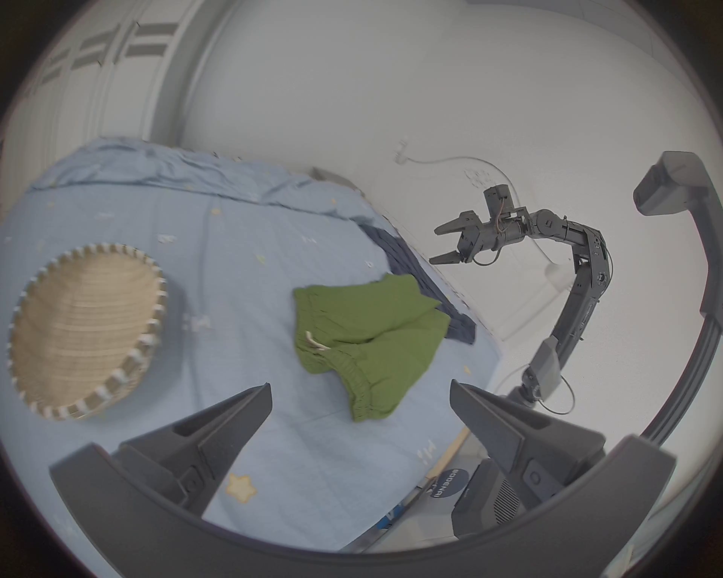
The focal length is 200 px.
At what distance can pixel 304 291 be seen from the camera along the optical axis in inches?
16.19

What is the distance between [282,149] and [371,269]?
56.08 inches

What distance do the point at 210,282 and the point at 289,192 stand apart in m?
0.548

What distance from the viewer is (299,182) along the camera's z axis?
2.617 ft

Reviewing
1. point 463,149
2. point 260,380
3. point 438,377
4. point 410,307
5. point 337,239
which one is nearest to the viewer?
point 260,380

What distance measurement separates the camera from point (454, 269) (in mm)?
1005

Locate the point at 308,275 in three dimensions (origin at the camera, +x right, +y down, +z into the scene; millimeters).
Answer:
(-134, -36, 484)

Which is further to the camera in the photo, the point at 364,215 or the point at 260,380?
the point at 364,215

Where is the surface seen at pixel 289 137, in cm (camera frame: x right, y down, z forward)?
(-57.9, -122.5, 127.2)

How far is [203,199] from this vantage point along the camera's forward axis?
0.472 metres

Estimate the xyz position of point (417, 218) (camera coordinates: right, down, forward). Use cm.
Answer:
(35.7, -44.8, 117.0)

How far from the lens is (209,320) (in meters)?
0.268

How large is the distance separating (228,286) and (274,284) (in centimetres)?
9.8

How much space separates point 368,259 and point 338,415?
54.7 centimetres

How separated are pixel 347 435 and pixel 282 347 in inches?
7.01

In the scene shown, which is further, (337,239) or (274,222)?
(337,239)

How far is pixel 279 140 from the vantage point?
4.123ft

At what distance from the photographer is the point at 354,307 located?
431mm

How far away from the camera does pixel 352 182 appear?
5.847ft

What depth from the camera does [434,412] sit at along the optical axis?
1.192ft

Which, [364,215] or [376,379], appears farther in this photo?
[364,215]

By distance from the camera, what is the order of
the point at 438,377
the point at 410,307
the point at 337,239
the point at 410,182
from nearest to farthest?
the point at 438,377 < the point at 410,307 < the point at 337,239 < the point at 410,182

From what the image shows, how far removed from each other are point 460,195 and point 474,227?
0.815 m
